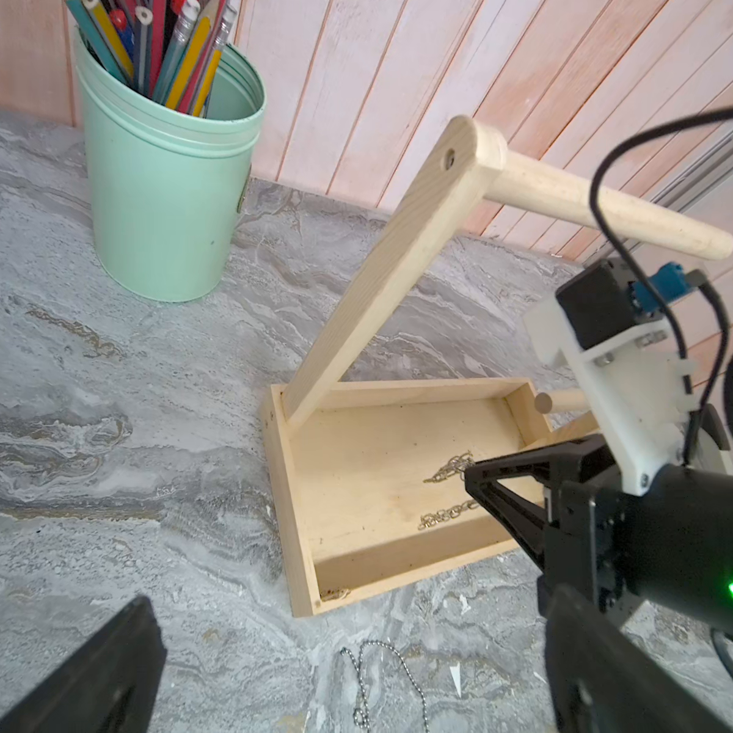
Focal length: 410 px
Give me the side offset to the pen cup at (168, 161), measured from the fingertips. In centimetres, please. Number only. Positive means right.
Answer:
-10.9
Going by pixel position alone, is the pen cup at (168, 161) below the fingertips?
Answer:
no
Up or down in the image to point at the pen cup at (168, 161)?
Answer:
up
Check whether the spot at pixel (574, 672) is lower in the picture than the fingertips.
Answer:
yes
